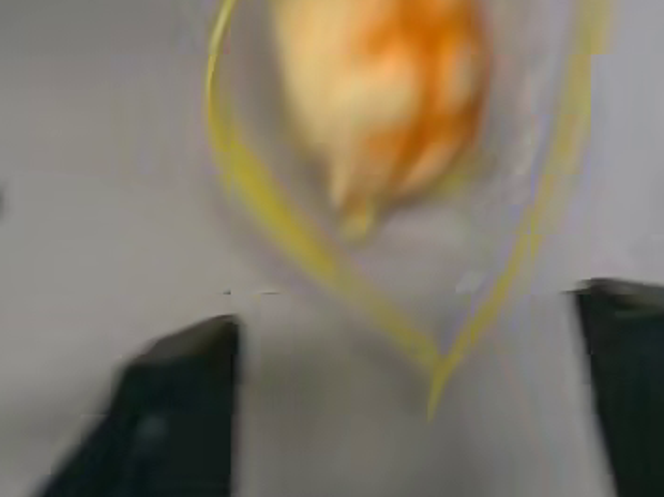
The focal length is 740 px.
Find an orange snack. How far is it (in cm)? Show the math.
Pixel: (379, 19)
Edge pixels: (273, 43), (481, 13)
Size in the image = √((481 - 273)² + (43 - 13)²) = 210 px
Real size ≈ 5.5 cm
Distance from the camera = focal length · real size / size in the image = 740 · 5.5 / 210 = 19.4 cm
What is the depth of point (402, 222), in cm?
21.1
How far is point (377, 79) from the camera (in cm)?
18.2
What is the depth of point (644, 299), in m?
0.09
